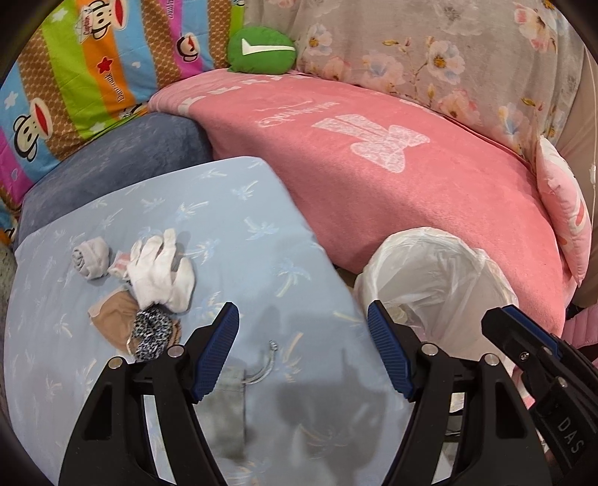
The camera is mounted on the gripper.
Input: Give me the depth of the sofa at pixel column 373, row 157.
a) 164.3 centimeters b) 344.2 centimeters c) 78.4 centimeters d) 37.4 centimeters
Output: d
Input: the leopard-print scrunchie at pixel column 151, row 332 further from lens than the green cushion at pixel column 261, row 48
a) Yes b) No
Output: b
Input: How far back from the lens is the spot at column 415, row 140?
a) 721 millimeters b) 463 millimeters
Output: b
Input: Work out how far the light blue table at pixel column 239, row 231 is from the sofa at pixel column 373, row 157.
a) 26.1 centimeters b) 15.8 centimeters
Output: a
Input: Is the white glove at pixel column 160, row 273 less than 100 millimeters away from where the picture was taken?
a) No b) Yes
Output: a
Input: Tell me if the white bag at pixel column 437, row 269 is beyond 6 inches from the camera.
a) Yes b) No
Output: a
